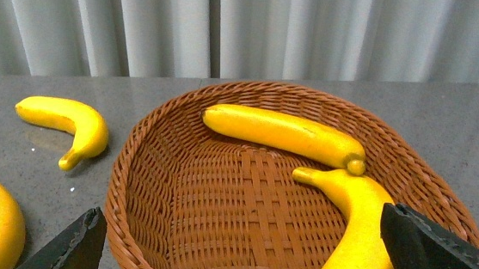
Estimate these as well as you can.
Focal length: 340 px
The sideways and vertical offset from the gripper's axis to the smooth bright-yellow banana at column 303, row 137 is 95 mm right and 112 mm down.
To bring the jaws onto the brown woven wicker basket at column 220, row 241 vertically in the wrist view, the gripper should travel 148 mm down.
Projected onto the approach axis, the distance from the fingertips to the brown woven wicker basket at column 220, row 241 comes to 128 mm.
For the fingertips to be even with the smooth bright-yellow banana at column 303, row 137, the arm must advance 240 mm.
